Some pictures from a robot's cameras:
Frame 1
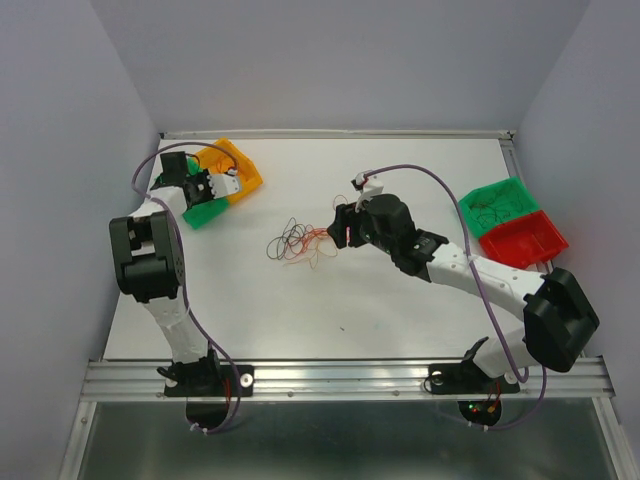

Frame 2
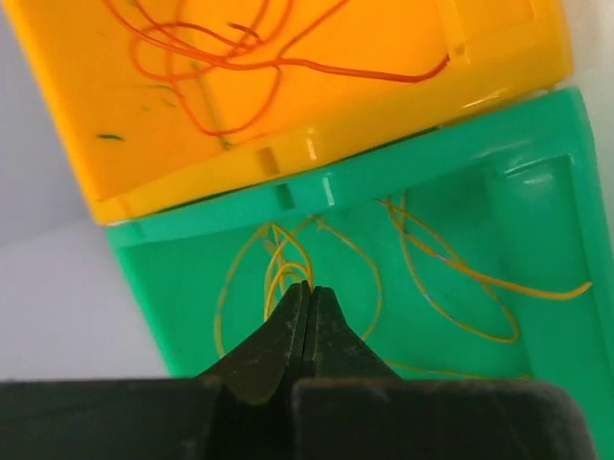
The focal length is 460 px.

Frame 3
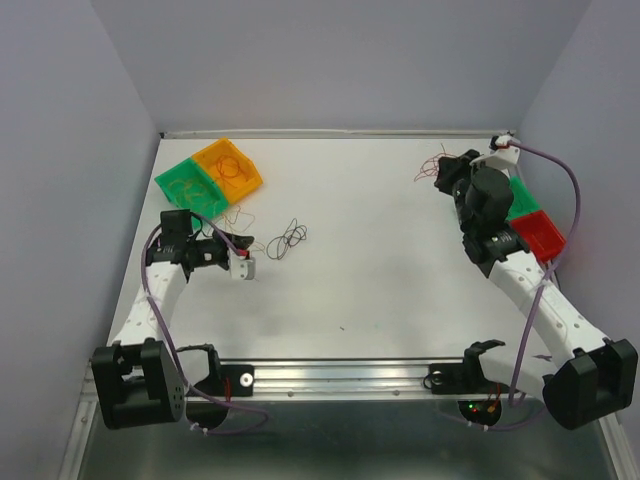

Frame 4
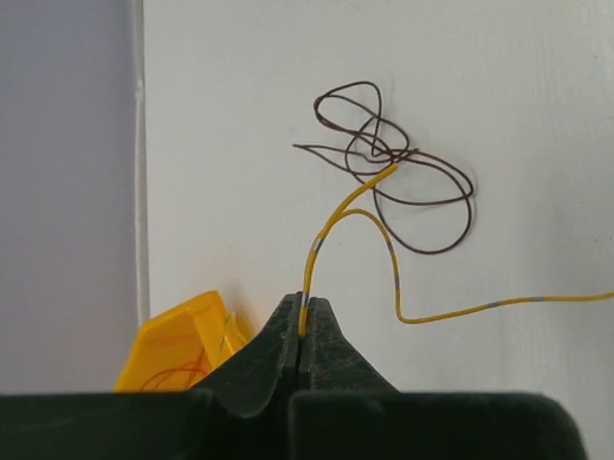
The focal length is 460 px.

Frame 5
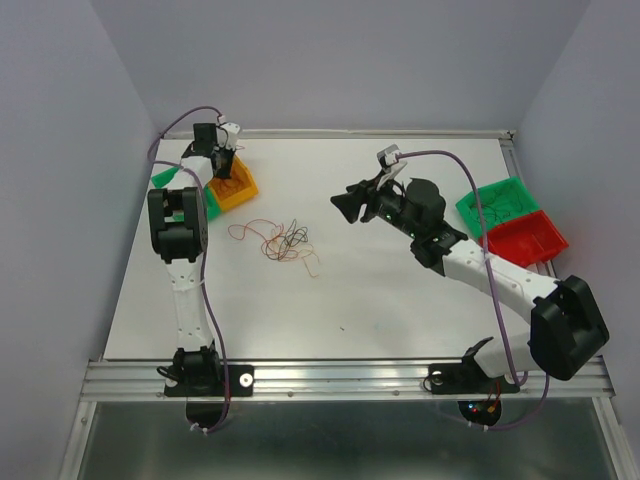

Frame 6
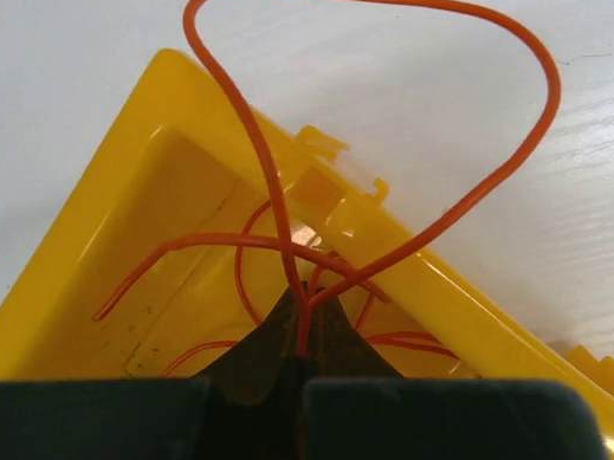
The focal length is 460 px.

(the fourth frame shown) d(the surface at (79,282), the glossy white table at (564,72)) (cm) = 54.8
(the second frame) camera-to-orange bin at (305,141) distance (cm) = 10.3
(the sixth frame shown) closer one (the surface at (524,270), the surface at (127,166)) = surface at (127,166)
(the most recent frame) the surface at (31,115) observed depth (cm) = 17.0
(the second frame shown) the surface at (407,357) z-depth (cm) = 20.8
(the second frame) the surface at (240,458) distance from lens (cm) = 5.0
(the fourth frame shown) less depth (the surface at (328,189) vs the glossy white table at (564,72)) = glossy white table at (564,72)
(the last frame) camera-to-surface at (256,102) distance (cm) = 15.2
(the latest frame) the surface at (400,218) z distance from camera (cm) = 14.6
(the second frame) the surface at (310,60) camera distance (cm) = 18.5
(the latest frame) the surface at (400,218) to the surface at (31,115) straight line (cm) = 13.6
